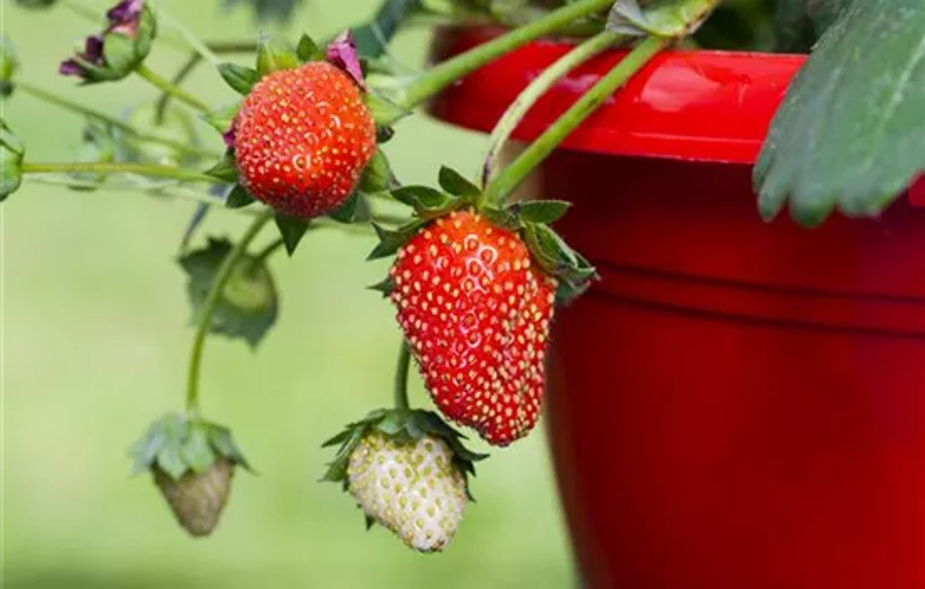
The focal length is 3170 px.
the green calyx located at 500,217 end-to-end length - 3.7 centimeters
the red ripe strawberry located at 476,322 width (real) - 2.5 centimeters
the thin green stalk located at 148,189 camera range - 60.1 centimeters
